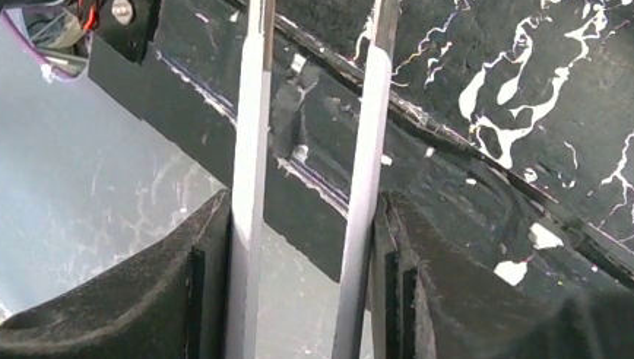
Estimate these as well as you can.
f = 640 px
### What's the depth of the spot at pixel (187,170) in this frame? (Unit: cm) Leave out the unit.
46

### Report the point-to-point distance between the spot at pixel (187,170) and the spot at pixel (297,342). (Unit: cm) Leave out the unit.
14

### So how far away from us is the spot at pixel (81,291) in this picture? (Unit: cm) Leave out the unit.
9

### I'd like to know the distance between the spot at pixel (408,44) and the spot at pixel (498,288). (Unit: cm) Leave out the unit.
25

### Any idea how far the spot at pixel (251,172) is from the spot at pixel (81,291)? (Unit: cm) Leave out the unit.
5

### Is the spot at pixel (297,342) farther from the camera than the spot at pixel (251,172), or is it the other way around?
spot at pixel (297,342)

